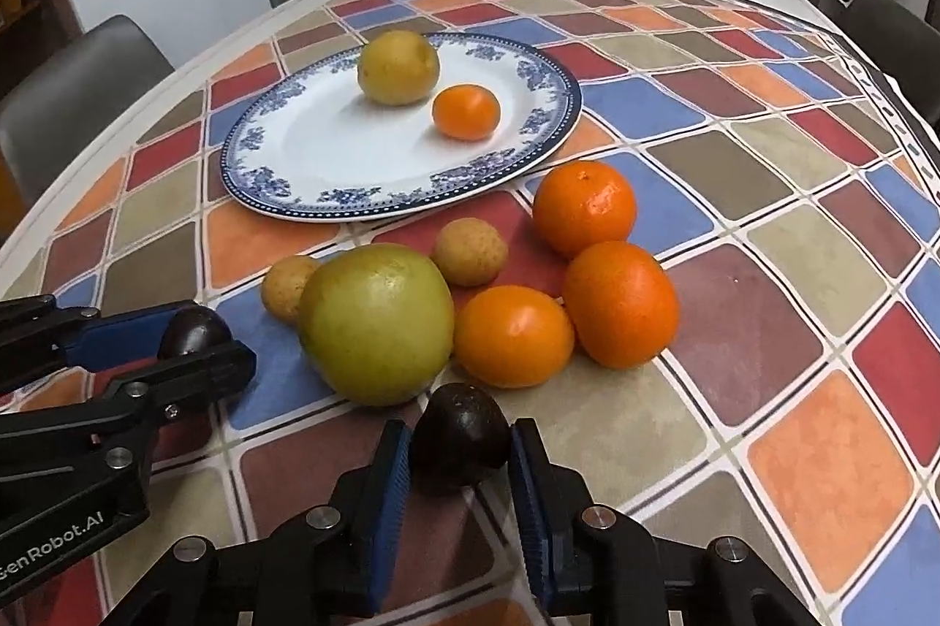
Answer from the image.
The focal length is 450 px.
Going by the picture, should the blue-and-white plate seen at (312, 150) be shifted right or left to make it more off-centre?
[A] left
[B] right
[A]
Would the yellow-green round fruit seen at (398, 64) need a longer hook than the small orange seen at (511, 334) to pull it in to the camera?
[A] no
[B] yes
[B]
